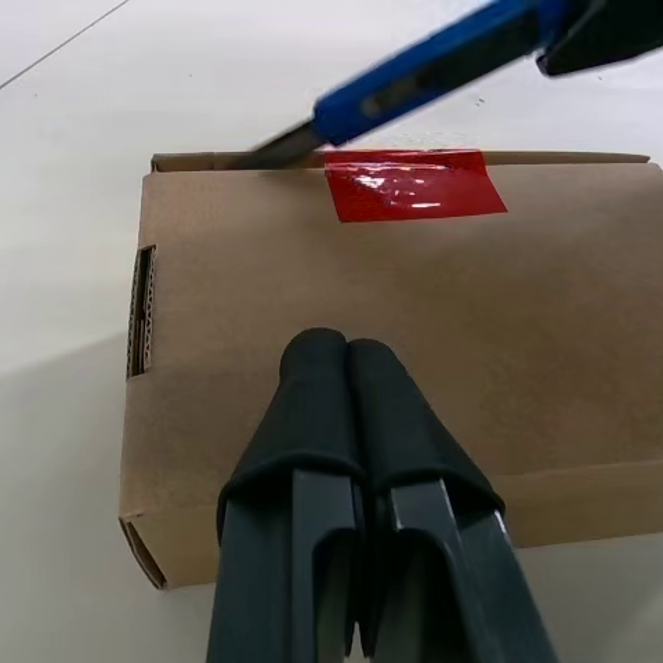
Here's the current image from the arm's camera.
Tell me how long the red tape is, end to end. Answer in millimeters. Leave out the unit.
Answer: 44
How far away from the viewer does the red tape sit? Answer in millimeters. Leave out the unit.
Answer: 144
